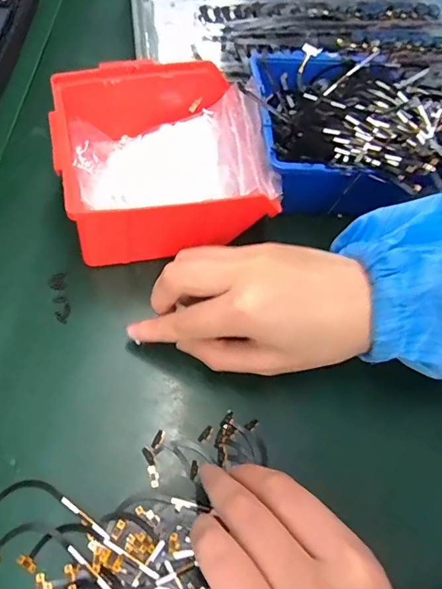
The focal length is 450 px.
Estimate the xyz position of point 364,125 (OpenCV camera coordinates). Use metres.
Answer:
(0.091, -0.113, 0.318)

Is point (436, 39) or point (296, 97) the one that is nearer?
point (296, 97)

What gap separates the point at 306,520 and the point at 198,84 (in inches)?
11.39

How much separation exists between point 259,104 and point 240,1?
0.477ft

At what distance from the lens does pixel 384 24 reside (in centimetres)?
39.4

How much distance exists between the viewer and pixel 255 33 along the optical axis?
1.221 feet

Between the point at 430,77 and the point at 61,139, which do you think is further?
the point at 430,77

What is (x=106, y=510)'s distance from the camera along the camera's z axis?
23.4cm

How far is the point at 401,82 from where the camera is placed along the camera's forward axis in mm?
348

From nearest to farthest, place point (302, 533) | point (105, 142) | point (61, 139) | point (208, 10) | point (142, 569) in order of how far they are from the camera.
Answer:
point (302, 533) < point (142, 569) < point (61, 139) < point (105, 142) < point (208, 10)

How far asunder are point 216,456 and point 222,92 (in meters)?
0.255

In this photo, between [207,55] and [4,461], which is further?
[207,55]

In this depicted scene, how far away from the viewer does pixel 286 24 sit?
0.380m

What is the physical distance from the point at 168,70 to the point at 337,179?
140mm

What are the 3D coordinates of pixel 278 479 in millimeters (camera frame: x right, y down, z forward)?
(22, 80, 201)

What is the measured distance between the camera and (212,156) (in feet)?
1.064

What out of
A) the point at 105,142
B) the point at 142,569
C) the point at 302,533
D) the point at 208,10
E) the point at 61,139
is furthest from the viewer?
the point at 208,10

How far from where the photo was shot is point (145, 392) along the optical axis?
0.938 ft

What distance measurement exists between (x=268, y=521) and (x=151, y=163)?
249mm

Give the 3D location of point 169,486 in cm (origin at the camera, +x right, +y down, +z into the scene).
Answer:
(-3.0, 10.5, 24.3)

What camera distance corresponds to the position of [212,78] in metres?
0.331

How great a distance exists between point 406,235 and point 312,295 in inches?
2.43

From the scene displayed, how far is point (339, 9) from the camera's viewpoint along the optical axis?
39.6 centimetres
